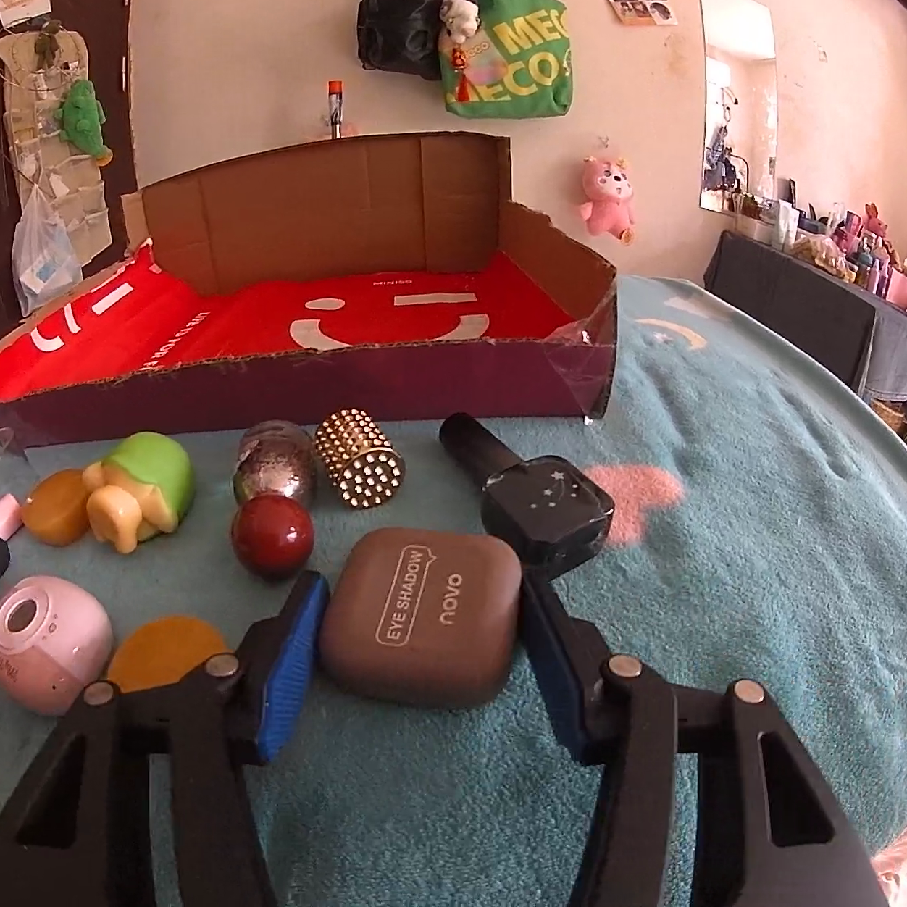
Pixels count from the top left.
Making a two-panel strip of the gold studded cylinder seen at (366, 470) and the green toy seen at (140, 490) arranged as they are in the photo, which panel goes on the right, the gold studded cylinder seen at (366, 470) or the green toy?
The gold studded cylinder.
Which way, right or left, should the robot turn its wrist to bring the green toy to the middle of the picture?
Left.
